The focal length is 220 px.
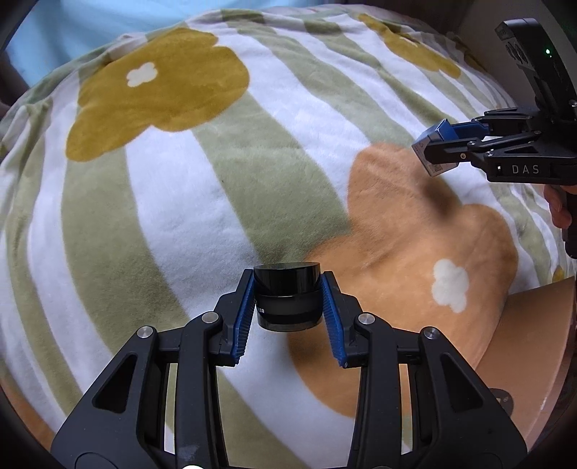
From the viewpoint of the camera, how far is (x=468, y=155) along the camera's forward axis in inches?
4.89

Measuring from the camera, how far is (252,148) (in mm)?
172

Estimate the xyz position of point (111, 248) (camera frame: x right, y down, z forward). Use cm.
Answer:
(-12.9, 1.7, 12.3)

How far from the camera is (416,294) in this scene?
150 mm

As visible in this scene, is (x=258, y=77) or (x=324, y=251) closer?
(x=324, y=251)

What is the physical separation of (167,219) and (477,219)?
1.011 ft

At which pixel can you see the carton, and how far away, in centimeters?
(445, 131), 14.5 centimeters

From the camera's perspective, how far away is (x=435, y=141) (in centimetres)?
14.7

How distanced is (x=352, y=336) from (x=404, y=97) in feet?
1.08

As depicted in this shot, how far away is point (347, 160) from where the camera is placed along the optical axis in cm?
18.4

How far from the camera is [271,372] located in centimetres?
12.2

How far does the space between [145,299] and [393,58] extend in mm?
510

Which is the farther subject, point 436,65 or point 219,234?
point 436,65

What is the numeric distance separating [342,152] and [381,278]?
0.369 ft

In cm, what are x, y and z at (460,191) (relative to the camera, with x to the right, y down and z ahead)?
(20.1, -3.9, 19.7)

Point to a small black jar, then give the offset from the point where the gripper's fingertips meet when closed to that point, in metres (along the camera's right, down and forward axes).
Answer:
(286,295), offset (-0.001, -0.001, -0.029)

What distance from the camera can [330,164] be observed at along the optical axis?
0.588 feet

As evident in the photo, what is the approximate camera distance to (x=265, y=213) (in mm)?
156

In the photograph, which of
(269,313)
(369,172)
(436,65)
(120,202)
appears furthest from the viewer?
(436,65)
